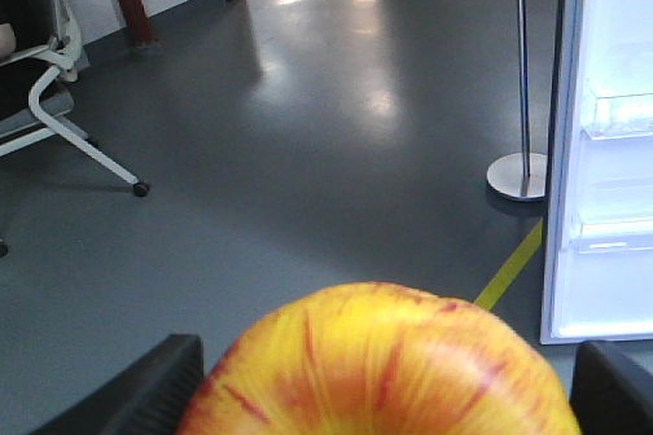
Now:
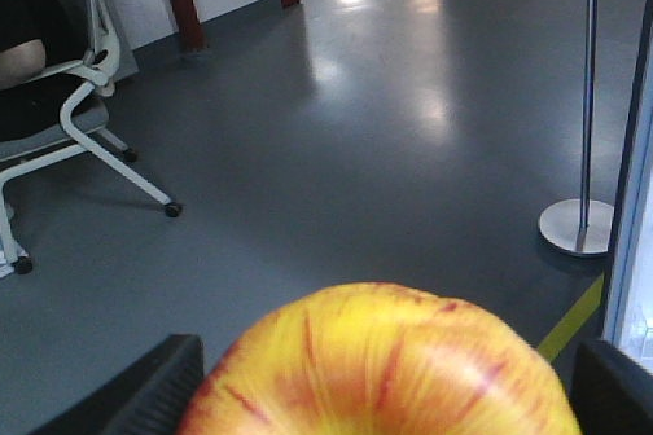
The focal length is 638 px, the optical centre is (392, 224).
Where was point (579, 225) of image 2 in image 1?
[522, 175]
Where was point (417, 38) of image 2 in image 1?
[359, 23]
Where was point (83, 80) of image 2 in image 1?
[50, 65]
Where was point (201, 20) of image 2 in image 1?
[148, 14]
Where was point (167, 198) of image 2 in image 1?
[135, 178]
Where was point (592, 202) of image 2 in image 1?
[532, 155]
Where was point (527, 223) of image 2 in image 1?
[476, 177]
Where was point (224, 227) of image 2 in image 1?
[193, 201]
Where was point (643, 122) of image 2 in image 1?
[566, 42]
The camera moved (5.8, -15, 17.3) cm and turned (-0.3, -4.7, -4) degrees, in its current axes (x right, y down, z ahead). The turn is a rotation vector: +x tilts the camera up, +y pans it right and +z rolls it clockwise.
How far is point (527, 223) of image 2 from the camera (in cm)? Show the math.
Same point in image 1: (476, 177)
Lens distortion: small
Corrected for the turn = (476, 177) rotated by (0.3, 4.7, 4) degrees = (533, 181)
Shift in y = 181 - 223 = -42 px
Pixels from centre = 181 - 224 = -43 px
Depth = (focal length · move down - pixels from centre · move ahead) / shift = (638 · (-15) - (-43) · 17.3) / (-42) = (-9570 - (-743.9)) / (-42) = -8826.1 / (-42) = 210.1 cm
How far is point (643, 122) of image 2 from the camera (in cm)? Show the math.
Same point in image 1: (566, 42)
Lens distortion: small
Corrected for the turn = (566, 42) rotated by (0.3, 4.7, 4) degrees = (637, 48)
Shift in y = 48 - 122 = -74 px
Pixels from centre = 48 - 224 = -176 px
Depth = (focal length · move down - pixels from centre · move ahead) / shift = (638 · (-15) - (-176) · 17.3) / (-74) = (-9570 - (-3044.8)) / (-74) = -6525.2 / (-74) = 88.2 cm
